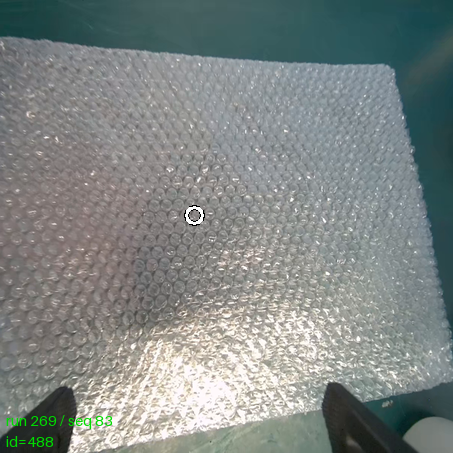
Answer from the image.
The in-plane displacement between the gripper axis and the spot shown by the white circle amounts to 0.5 centimeters to the left and 0.6 centimeters up.
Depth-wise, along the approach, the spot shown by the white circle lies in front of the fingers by 13.1 centimeters.
